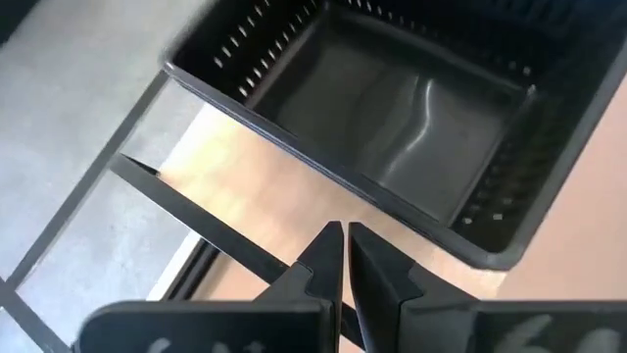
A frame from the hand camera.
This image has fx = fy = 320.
If I'm looking through this camera, how far away is the spot at pixel (140, 314), in inches? -> 1.4
Roughly how far is the spot at pixel (69, 205) from the spot at pixel (192, 75) in the actual scene, in inches? -> 68.1
Quick sanity check: the spot at pixel (592, 255) more than 20 inches out from the camera? -> no
Based on this photo, what's the distance between the spot at pixel (592, 255) and the spot at pixel (495, 253), in inches? -> 10.0
In terms of distance to the camera, which is greater: the spot at pixel (495, 253) or the spot at pixel (404, 90)? -> spot at pixel (404, 90)
Estimate how far from the lens the spot at pixel (371, 217) is. Report lengths in inches. -> 6.6
